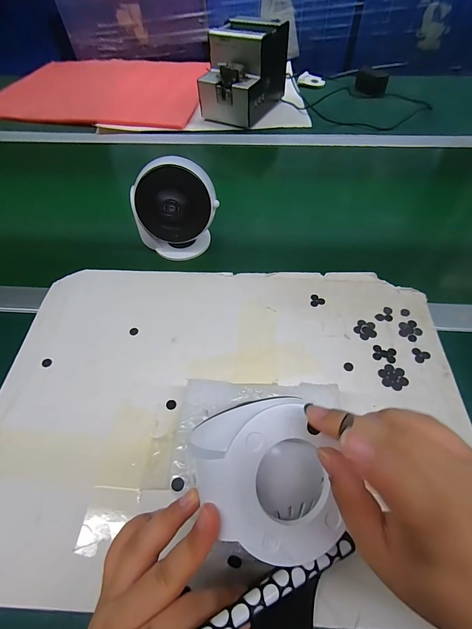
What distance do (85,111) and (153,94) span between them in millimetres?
197

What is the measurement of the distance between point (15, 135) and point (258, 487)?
37.13 inches

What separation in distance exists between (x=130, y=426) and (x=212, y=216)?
27.9cm

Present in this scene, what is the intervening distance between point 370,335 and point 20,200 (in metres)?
0.80

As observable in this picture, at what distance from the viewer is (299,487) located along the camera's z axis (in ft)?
0.67

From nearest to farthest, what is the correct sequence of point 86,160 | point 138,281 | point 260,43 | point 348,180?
point 138,281 → point 260,43 → point 86,160 → point 348,180

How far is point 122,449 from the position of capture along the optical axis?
306mm

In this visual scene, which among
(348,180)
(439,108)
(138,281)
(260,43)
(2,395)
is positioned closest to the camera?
(2,395)

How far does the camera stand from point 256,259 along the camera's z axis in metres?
1.36

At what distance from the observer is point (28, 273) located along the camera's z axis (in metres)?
0.77

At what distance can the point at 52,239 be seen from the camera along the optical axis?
2.648ft

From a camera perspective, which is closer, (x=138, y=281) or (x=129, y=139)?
(x=138, y=281)

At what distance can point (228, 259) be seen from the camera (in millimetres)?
1357

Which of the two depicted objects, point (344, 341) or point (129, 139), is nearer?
point (344, 341)

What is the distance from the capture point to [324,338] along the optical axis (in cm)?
37.0

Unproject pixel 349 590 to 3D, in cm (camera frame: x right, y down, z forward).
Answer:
(8.8, 21.3, 24.0)

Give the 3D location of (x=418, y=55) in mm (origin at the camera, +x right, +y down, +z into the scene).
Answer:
(533, -757, 908)

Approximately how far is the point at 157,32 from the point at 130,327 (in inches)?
38.29

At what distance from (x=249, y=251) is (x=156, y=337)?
1031 mm

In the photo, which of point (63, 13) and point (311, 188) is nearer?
point (63, 13)

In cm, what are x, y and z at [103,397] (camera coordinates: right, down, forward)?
(-14.4, 9.1, 33.8)

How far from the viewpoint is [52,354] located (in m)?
0.37

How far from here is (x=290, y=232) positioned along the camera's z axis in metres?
1.29
